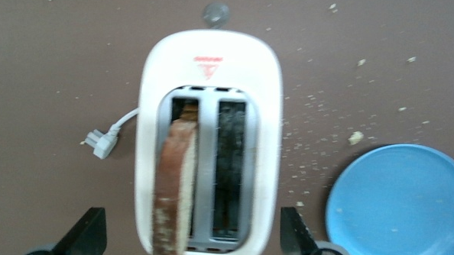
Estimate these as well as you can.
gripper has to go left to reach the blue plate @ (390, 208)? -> nope
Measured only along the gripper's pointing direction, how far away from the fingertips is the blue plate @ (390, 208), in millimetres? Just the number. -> 241
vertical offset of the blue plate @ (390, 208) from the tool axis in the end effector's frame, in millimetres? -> down 110
